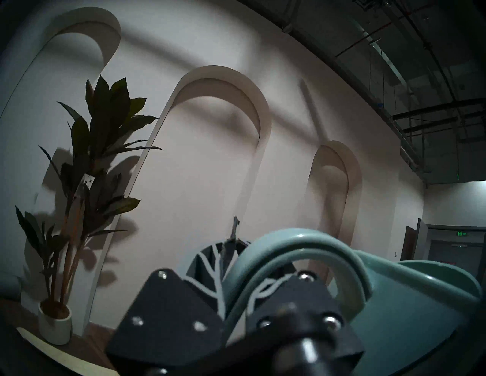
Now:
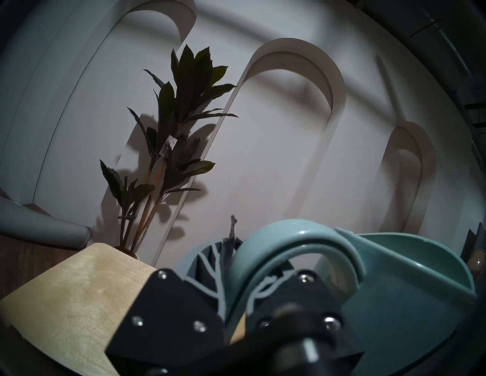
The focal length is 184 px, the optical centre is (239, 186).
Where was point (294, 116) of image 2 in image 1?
[224, 143]
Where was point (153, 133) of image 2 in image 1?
[69, 170]
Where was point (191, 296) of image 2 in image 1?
on the gripper
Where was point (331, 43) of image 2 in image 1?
[257, 70]
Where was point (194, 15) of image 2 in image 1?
[119, 39]
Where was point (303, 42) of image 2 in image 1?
[229, 69]
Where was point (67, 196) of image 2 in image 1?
out of view
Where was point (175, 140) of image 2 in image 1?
[93, 178]
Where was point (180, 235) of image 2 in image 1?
[111, 280]
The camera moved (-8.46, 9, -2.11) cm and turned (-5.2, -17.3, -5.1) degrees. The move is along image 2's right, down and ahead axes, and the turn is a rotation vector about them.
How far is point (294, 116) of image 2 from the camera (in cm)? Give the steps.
Same point in image 1: (224, 143)
Lens distortion: small
Without the rotation = (224, 143) rotated by (5.2, 17.3, 5.1) degrees = (286, 125)
Disparity in y = 125 - 116 = 9 px, too small to triangulate
Depth by eye ≈ 151.0 cm
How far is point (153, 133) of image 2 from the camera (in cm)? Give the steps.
Same point in image 1: (69, 170)
Lens distortion: too large to triangulate
Depth by eye ≈ 111.6 cm
